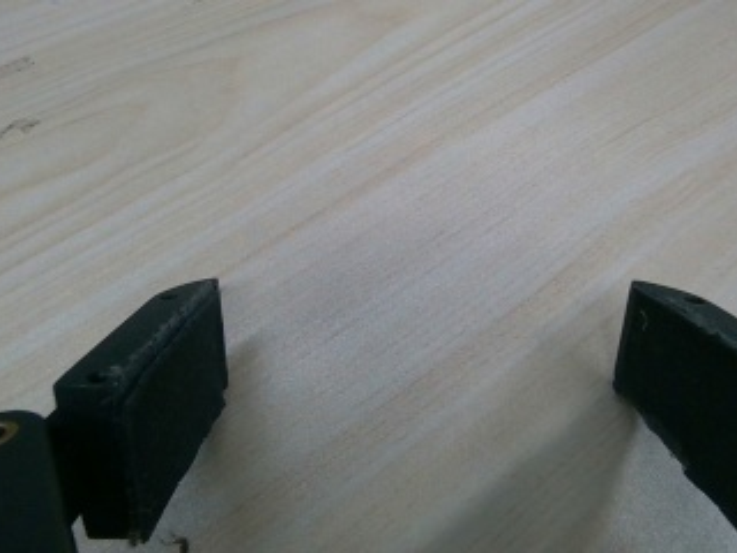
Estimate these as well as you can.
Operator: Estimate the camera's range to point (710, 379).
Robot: The camera is 7.1 cm from point (710, 379).
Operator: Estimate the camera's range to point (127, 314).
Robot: The camera is 11.5 cm from point (127, 314).
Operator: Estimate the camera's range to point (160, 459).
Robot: The camera is 6.9 cm from point (160, 459).
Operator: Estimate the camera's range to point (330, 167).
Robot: The camera is 13.4 cm from point (330, 167).
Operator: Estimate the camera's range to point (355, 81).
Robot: The camera is 14.8 cm from point (355, 81).
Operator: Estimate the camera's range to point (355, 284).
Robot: The camera is 11.8 cm from point (355, 284).
